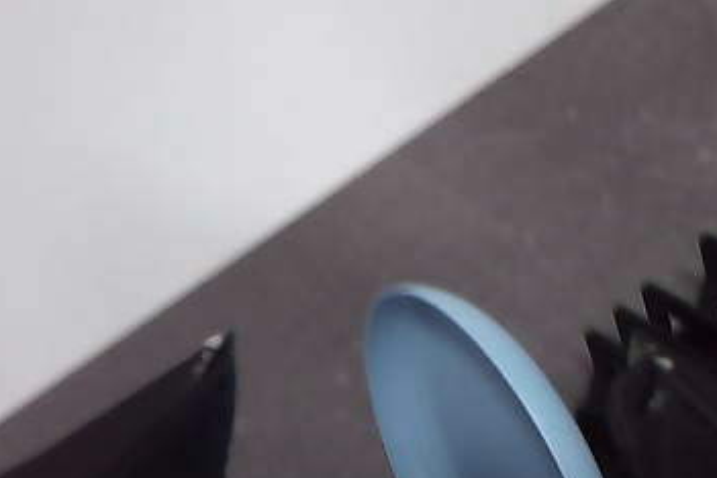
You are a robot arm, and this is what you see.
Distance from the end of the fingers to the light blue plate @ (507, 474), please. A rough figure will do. Around 36 centimetres.
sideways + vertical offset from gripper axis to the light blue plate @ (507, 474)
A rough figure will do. 4 centimetres right / 23 centimetres down.
